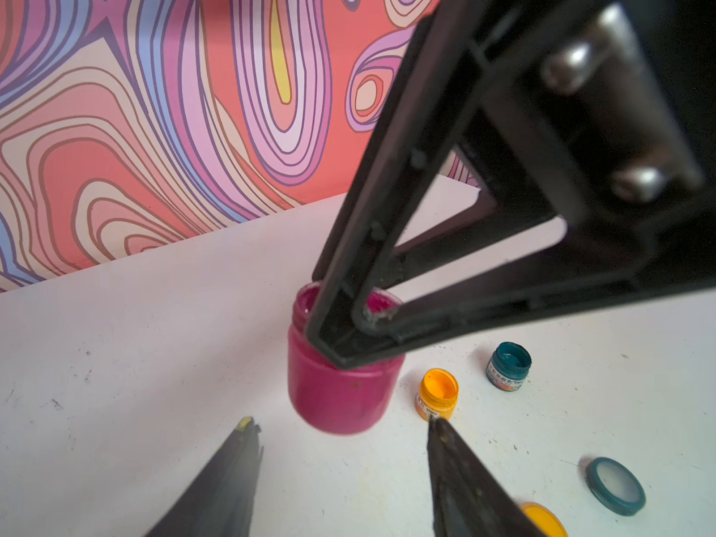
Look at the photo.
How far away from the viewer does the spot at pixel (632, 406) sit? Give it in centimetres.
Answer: ~30.6 cm
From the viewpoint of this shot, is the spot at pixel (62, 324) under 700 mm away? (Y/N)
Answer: Y
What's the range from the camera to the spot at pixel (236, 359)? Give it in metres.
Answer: ~0.304 m
